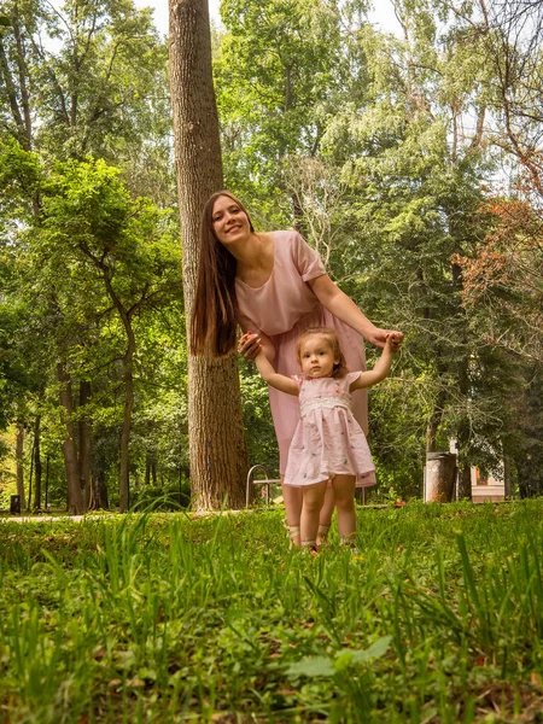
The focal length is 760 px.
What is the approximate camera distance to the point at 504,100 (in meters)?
6.87

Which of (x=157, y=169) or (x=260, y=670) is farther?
(x=157, y=169)

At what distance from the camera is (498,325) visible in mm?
21875

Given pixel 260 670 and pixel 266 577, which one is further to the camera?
pixel 266 577

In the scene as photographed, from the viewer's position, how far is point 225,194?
14.2 ft

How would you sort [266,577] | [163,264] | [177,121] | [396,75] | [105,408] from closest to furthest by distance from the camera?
[266,577], [177,121], [163,264], [105,408], [396,75]

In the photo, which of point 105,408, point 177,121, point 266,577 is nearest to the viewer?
point 266,577

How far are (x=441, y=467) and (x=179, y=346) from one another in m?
9.78

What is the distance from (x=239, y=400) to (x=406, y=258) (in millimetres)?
15137

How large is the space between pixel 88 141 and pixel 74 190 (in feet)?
29.7

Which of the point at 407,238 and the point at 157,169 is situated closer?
the point at 407,238

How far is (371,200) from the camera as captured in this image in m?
24.8

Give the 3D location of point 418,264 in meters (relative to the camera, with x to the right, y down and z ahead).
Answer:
(4.47, -2.96, 23.09)

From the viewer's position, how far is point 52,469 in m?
38.3

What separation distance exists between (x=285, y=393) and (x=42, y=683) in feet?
9.74

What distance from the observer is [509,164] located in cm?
1541

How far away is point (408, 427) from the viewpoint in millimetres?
23141

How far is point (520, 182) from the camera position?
13.7 m

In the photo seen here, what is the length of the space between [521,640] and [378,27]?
25.2 m

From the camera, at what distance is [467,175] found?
23.9m

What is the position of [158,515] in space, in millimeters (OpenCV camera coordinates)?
(-1040, 1419, 6980)

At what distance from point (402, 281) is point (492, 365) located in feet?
12.2

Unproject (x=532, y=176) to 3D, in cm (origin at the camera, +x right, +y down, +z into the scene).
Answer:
(449, -318, 1300)
